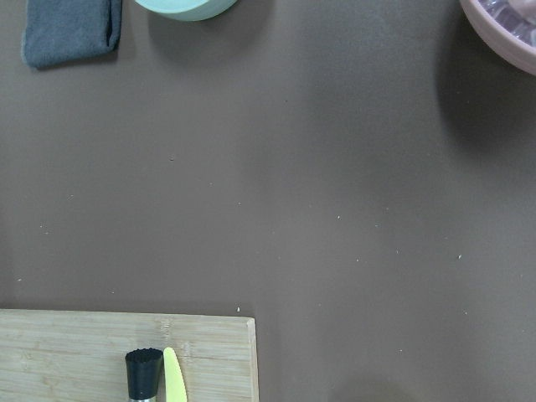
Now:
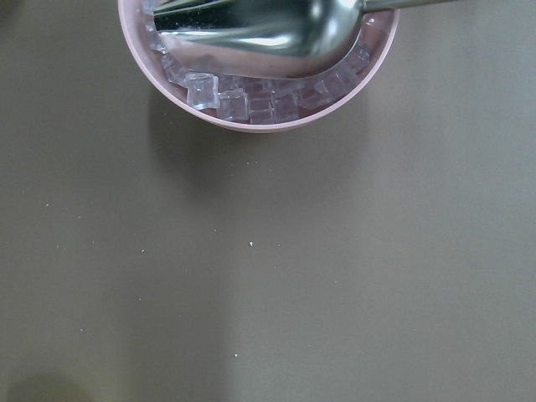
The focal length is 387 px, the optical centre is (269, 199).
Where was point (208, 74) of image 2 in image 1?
out of view
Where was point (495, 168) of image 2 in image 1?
out of view
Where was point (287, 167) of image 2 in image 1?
out of view
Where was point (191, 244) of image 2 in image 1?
[521, 244]
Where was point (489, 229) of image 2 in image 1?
out of view
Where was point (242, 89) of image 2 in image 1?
out of view
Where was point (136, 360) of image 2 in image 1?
[473, 383]
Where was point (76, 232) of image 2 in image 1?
[376, 242]
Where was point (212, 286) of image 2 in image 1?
out of view
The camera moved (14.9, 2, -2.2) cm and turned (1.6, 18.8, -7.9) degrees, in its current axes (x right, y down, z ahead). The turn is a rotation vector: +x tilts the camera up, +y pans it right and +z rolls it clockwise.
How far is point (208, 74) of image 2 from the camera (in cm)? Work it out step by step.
Match in image 1: out of view, so can't triangulate
Depth ≈ 29.6 cm
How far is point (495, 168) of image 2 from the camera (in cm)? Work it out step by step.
Match in image 1: out of view, so can't triangulate
Depth ≈ 36.2 cm
